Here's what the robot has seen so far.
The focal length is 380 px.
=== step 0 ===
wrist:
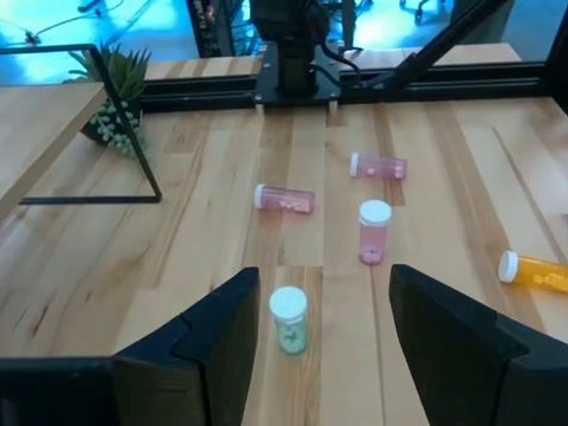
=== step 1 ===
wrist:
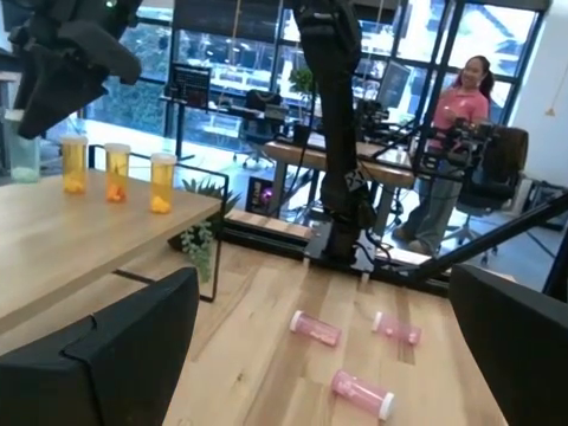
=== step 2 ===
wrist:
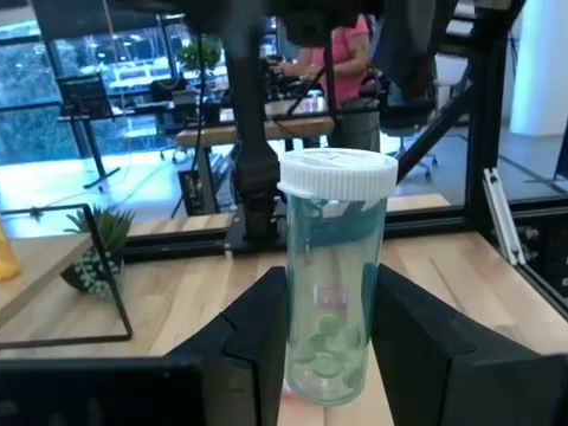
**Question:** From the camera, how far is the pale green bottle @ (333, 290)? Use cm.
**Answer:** 8.9

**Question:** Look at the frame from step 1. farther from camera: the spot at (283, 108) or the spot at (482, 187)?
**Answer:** spot at (283, 108)

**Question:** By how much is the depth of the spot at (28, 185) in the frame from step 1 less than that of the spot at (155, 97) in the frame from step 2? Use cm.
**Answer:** 358.4

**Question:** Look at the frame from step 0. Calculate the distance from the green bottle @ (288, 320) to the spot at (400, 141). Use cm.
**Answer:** 31.8

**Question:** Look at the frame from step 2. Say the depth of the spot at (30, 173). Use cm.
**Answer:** 447.7

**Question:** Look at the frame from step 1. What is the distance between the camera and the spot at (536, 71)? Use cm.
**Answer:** 374.9

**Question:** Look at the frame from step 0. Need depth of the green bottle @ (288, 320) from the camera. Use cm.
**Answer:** 26.2

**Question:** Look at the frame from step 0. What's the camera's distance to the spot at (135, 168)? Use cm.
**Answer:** 50.2

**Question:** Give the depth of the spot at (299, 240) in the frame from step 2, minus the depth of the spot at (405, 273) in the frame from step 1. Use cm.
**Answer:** -58.9

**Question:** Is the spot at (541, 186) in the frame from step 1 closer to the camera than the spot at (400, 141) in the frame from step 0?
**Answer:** no

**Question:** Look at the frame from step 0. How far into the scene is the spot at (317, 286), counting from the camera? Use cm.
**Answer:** 34.7

